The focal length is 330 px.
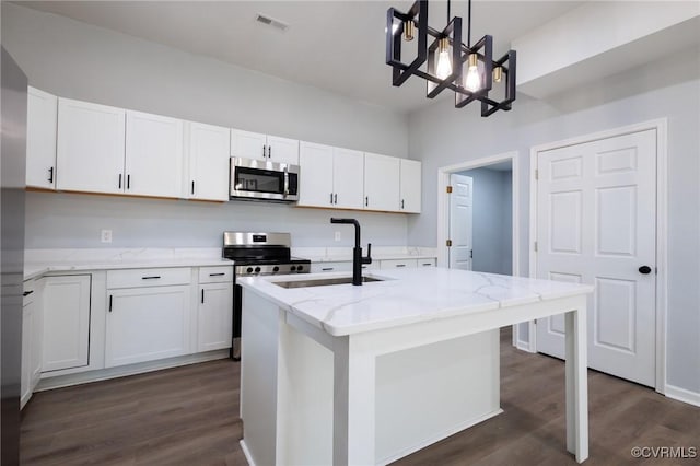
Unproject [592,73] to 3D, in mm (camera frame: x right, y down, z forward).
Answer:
(1999, -1313, 2686)

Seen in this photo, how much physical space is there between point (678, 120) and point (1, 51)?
12.4 feet

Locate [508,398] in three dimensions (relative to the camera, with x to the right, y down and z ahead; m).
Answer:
(1.11, 1.16, 2.28)

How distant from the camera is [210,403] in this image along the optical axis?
7.23 feet

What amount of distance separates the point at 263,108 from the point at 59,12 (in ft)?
5.99

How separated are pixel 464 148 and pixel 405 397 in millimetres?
3237

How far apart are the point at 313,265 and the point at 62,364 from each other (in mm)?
2178

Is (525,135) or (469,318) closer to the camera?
(469,318)

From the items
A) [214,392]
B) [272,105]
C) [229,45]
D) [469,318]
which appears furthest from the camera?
[272,105]

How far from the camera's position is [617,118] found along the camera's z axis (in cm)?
270

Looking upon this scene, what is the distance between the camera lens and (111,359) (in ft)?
8.33

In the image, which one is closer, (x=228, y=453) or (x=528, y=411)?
(x=228, y=453)

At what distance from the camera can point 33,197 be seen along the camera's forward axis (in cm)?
270

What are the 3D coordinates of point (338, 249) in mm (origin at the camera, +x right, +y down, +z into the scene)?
(-151, 223, 4289)

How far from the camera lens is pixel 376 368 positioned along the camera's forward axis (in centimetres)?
157

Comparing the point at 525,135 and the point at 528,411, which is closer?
the point at 528,411

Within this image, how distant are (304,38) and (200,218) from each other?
203 centimetres

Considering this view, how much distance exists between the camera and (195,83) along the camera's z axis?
3396 mm

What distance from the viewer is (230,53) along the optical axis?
3.32m

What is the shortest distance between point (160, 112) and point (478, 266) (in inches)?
195

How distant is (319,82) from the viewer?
395 cm

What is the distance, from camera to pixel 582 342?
1.71 meters

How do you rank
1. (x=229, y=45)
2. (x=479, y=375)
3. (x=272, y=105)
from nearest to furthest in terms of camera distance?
(x=479, y=375) → (x=229, y=45) → (x=272, y=105)
